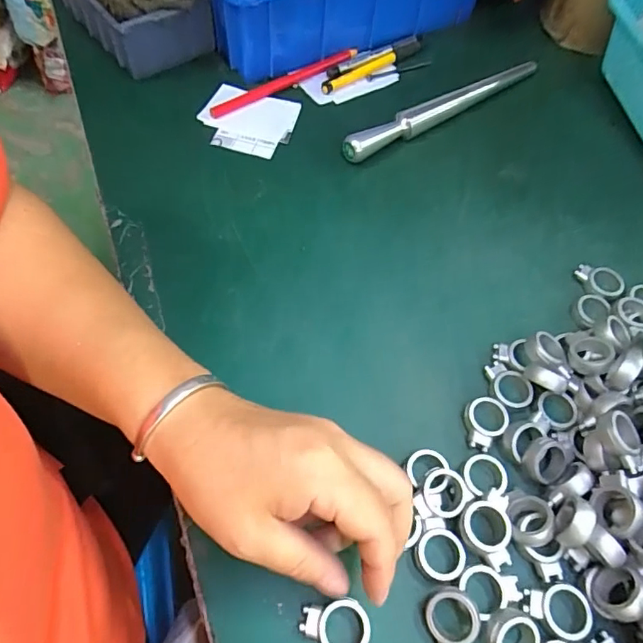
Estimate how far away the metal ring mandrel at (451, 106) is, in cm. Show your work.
Edges: (343, 155), (536, 63)
Real size ≈ 19.4 cm
Apparent size = √((536 − 343)² + (155 − 63)²) = 214 px
Focal length ≈ 500 px
Depth = focal length × real size ÷ apparent size = 500 × 19.4 ÷ 214 = 45.3 cm
